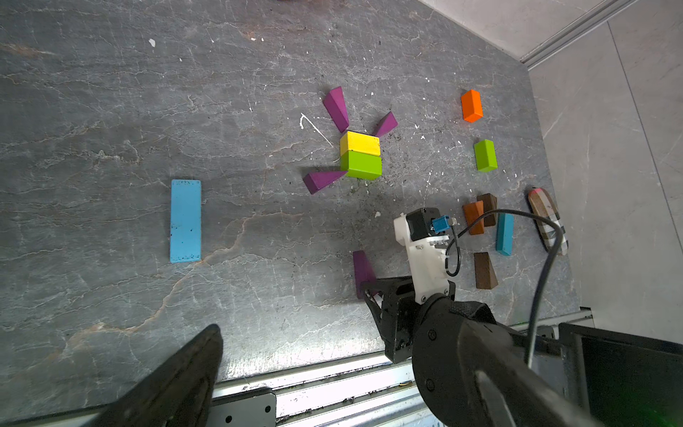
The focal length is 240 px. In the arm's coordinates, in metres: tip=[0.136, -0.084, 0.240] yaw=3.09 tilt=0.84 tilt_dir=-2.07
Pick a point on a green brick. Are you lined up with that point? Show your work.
Green brick: at (364, 165)
Going straight down, the gripper lands at: (259, 296)
Gap right in the picture ≈ 0.134 m
Gap up in the picture ≈ 0.174 m
Picture right, in the arm's axes = (cos(yaw), sin(yaw)) = (cos(3.09), sin(3.09)) = (-0.999, 0.052)
Picture up, in the arm's axes = (-sin(yaw), cos(yaw)) = (-0.052, -0.999)
Move = gap right * picture right + gap up * picture up = 0.134 * (-0.999, 0.052) + 0.174 * (-0.052, -0.999) = (-0.143, -0.167) m
New position = tip + move = (0.136, -0.084) + (-0.143, -0.167) = (-0.007, -0.251) m
Length of the move = sqrt((-0.143)^2 + (-0.167)^2) = 0.220 m
Lined up (within 0.02 m)? 0.220 >= 0.02, so no
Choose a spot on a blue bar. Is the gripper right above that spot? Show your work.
Blue bar: at (186, 189)
Going straight down, the gripper lands at: (259, 296)
Gap right in the picture ≈ -0.091 m
Gap up in the picture ≈ 0.111 m
Picture right, in the arm's axes = (cos(yaw), sin(yaw)) = (cos(3.09), sin(3.09)) = (-0.999, 0.052)
Picture up, in the arm's axes = (-sin(yaw), cos(yaw)) = (-0.052, -0.999)
Move = gap right * picture right + gap up * picture up = -0.091 * (-0.999, 0.052) + 0.111 * (-0.052, -0.999) = (0.085, -0.116) m
New position = tip + move = (0.136, -0.084) + (0.085, -0.116) = (0.221, -0.200) m
Length of the move = sqrt(0.085^2 + (-0.116)^2) = 0.144 m
Lined up (within 0.02 m)? 0.144 >= 0.02, so no
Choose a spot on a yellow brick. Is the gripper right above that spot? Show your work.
Yellow brick: at (359, 143)
Going straight down, the gripper lands at: (259, 296)
Gap right in the picture ≈ 0.126 m
Gap up in the picture ≈ 0.207 m
Picture right, in the arm's axes = (cos(yaw), sin(yaw)) = (cos(3.09), sin(3.09)) = (-0.999, 0.052)
Picture up, in the arm's axes = (-sin(yaw), cos(yaw)) = (-0.052, -0.999)
Move = gap right * picture right + gap up * picture up = 0.126 * (-0.999, 0.052) + 0.207 * (-0.052, -0.999) = (-0.137, -0.200) m
New position = tip + move = (0.136, -0.084) + (-0.137, -0.200) = (-0.001, -0.284) m
Length of the move = sqrt((-0.137)^2 + (-0.200)^2) = 0.242 m
Lined up (within 0.02 m)? 0.242 >= 0.02, so no
